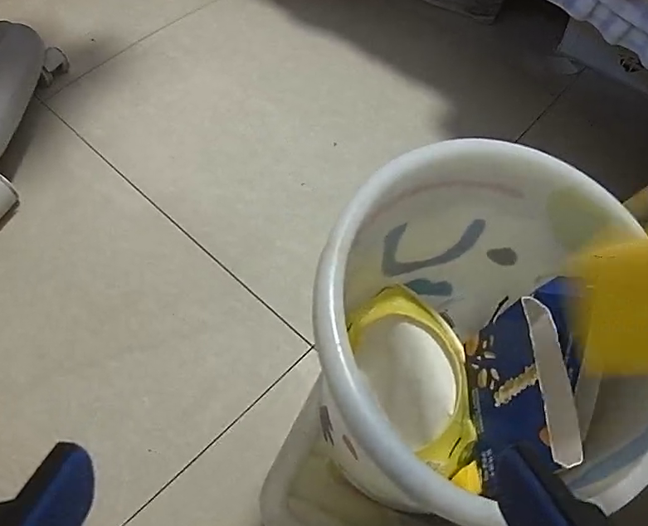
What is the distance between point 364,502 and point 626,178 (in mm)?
632

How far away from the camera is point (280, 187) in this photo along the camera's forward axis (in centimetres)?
61.8

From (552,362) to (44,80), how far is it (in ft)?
2.658

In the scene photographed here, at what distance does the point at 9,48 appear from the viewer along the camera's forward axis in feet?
2.003

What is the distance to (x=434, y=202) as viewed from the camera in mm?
272

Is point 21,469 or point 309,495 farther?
point 21,469

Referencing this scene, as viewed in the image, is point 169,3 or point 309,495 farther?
point 169,3

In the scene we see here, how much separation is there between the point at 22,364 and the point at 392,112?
0.576m

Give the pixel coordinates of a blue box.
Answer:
[514,369]

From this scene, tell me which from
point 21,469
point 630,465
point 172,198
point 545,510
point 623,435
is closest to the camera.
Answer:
point 545,510

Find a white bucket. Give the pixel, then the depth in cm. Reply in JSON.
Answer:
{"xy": [402, 187], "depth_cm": 24.0}

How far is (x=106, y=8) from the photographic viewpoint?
2.772 ft

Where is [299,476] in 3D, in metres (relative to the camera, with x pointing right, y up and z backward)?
(-0.016, -0.147, -0.332)

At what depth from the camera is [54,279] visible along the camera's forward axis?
0.538 m

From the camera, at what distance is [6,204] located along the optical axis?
56.3cm

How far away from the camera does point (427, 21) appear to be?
832mm

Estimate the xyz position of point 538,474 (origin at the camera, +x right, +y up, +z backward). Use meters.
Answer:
(0.045, -0.043, -0.092)

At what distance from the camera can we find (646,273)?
0.190 metres

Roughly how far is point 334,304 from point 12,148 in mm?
678
